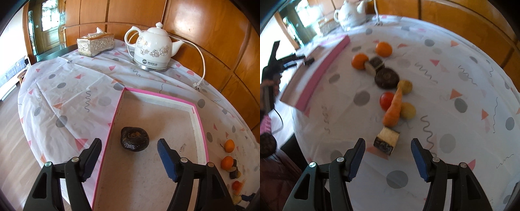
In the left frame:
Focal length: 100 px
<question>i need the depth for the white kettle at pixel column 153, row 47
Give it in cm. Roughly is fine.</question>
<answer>~28 centimeters</answer>
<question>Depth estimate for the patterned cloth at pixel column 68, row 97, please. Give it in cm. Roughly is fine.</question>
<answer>~22 centimeters</answer>
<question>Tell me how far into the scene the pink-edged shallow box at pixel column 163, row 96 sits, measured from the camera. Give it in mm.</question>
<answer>~224 millimeters</answer>
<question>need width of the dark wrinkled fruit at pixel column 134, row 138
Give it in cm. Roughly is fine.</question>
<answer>~5 centimeters</answer>
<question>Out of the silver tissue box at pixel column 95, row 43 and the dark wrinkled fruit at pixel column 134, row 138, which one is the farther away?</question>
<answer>the silver tissue box</answer>
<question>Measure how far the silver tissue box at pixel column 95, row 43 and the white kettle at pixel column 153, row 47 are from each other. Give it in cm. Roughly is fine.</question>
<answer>~26 centimeters</answer>
